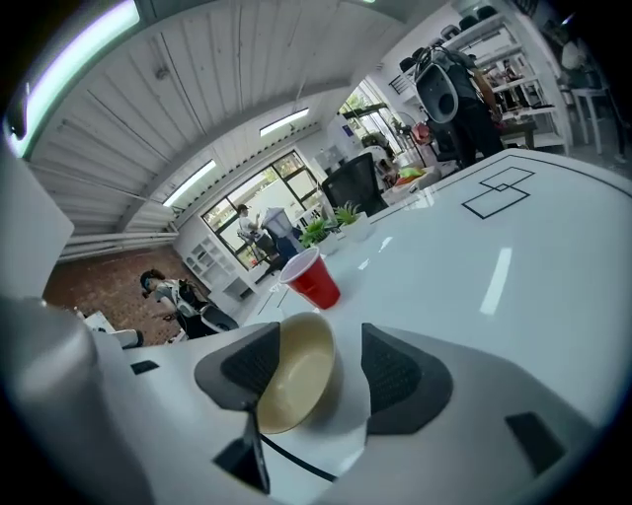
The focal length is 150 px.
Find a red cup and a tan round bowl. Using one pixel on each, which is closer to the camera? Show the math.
Red cup: pixel (306, 274), depth: about 18.7 cm
Tan round bowl: pixel (299, 381), depth: about 14.0 cm
Comparison: 14.0 < 18.7
Closer to the camera: tan round bowl
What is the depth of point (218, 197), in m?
3.615
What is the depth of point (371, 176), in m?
1.019
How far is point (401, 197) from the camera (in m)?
1.952
